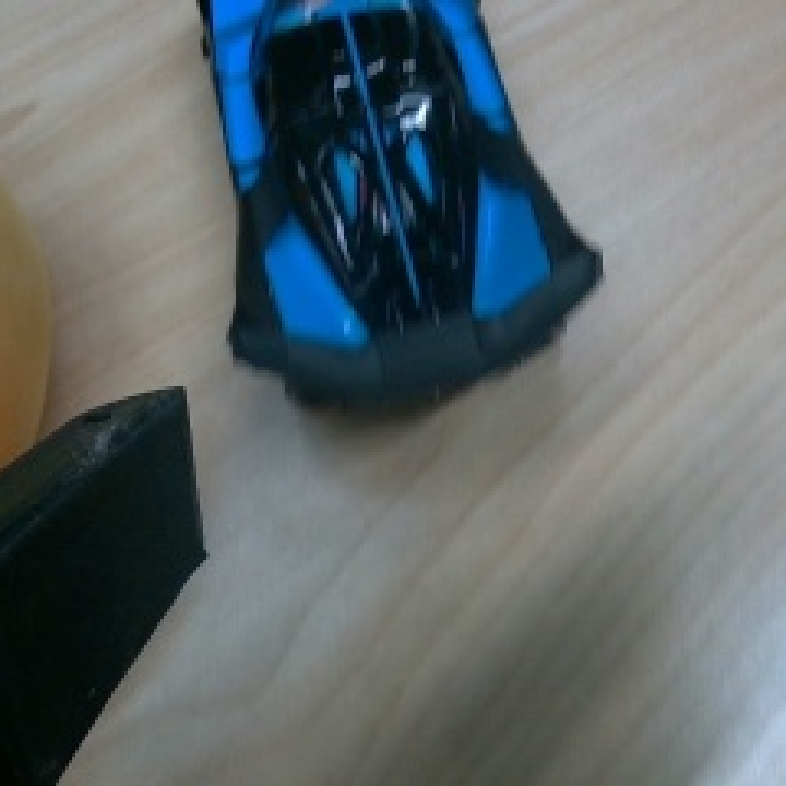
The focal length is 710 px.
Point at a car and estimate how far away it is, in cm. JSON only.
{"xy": [417, 263], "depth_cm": 13.5}
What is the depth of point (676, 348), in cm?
15.9
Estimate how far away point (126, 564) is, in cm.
7.3
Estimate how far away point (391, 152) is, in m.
0.143
